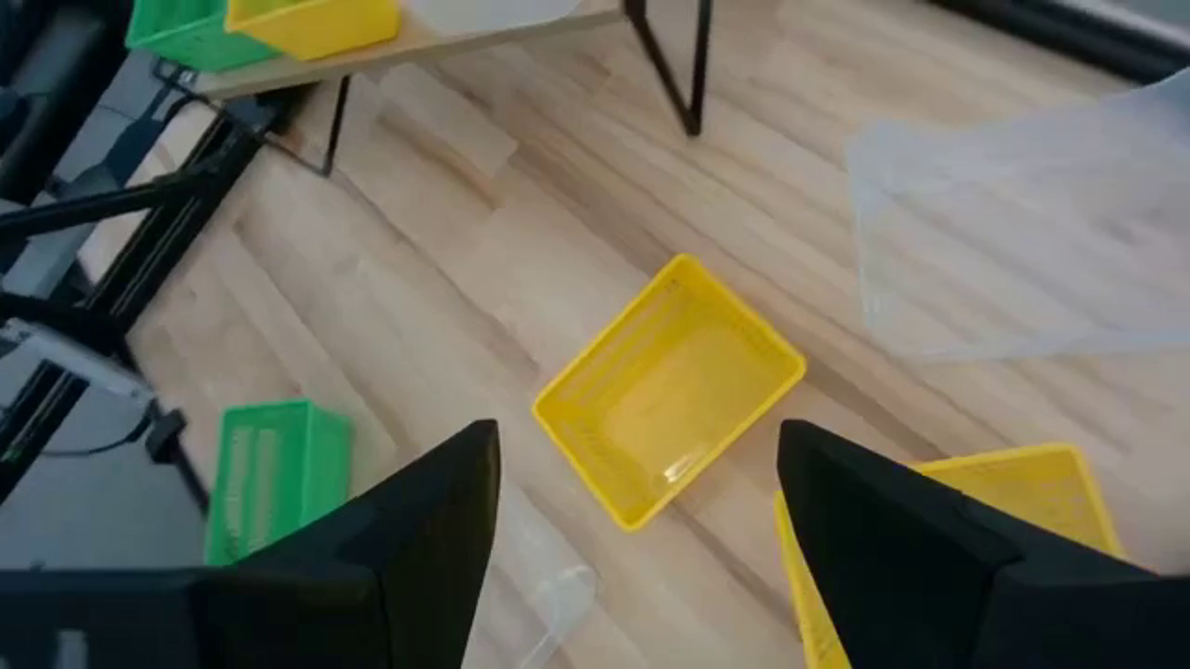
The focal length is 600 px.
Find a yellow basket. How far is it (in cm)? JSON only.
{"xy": [688, 368], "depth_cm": 43.9}
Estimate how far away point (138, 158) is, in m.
0.810
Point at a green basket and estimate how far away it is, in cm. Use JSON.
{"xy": [283, 480], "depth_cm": 56.9}
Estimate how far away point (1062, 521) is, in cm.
32.5
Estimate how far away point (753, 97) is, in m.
0.465
